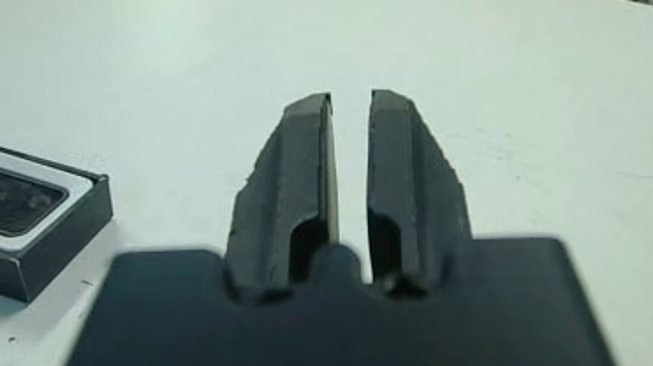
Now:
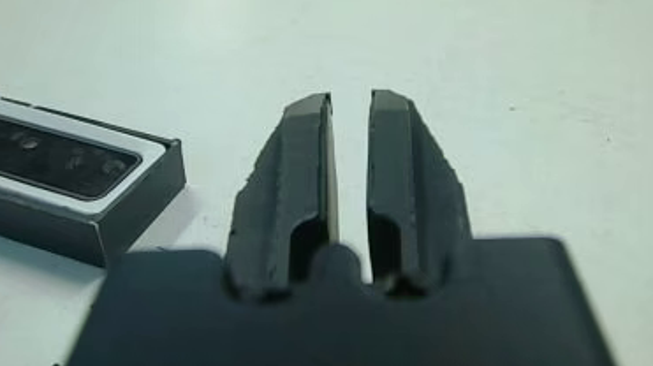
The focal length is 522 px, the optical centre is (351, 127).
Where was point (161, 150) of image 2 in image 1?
[88, 185]
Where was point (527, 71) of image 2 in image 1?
[452, 108]
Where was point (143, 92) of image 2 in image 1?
[77, 121]
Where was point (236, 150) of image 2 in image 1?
[167, 182]
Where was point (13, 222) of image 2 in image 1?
out of view
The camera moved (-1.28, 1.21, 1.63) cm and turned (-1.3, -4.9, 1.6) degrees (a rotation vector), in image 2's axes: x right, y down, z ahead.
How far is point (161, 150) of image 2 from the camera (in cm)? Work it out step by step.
Same point in image 1: (88, 185)
Lens distortion: small
Corrected for the turn = (88, 185) rotated by (1.3, 4.9, -1.6) degrees = (144, 177)
Shift in y = 177 − 150 = 27 px
Pixels from centre = 177 − 127 = 50 px
Depth = (focal length × move down − pixels from centre × move ahead) ÷ shift = (522 × 1.21 − 50 × 1.63) ÷ 27 = (631.62 − 81.5) ÷ 27 = 550.12 ÷ 27 = 20.4 cm
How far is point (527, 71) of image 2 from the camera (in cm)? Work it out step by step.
Same point in image 1: (452, 108)
Lens distortion: small
Corrected for the turn = (452, 108) rotated by (1.3, 4.9, -1.6) degrees = (499, 92)
Shift in x = 499 − 527 = -28 px
Pixels from centre = 499 − 351 = 148 px
Depth = (focal length × move right − pixels from centre × move ahead) ÷ shift = (522 × (-1.28) − 148 × 1.63) ÷ (-28) = (-668.16 − 241.24) ÷ (-28) = -909.4 ÷ (-28) = 32.5 cm
